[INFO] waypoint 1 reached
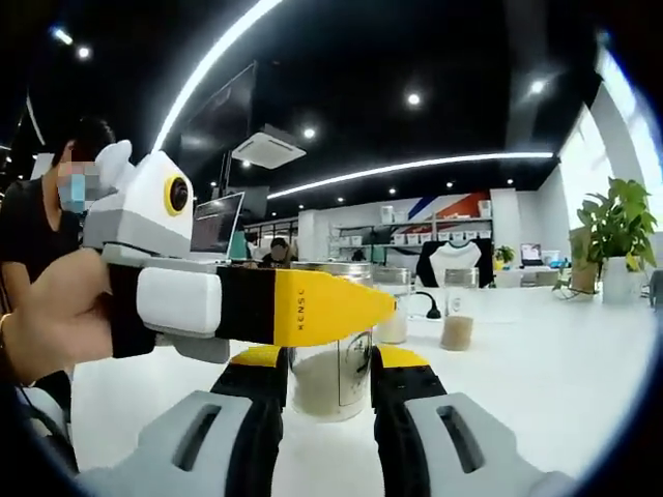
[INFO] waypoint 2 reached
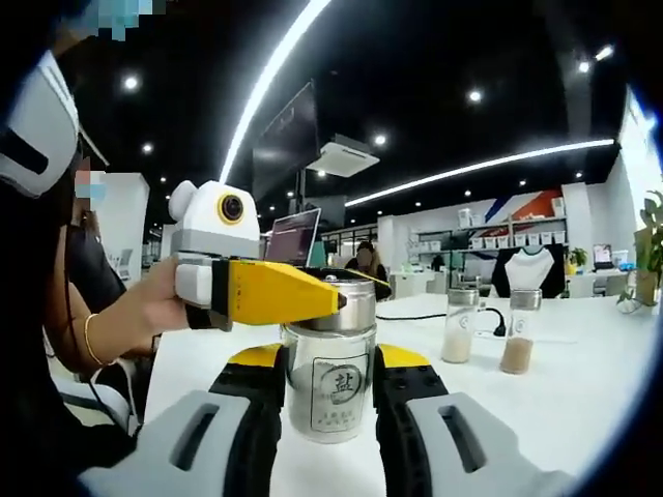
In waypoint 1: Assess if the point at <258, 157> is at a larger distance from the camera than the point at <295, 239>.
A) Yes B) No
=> B) No
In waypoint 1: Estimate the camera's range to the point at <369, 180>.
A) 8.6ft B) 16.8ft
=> B) 16.8ft
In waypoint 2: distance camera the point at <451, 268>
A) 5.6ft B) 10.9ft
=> B) 10.9ft
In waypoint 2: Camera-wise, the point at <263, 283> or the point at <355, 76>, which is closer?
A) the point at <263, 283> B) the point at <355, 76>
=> A) the point at <263, 283>
